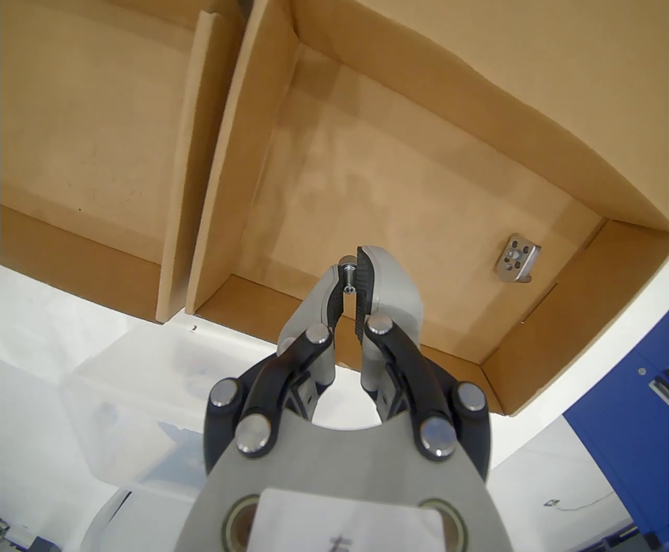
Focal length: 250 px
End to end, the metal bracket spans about 4.0 centimeters.
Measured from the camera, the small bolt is 12.6 centimeters away.
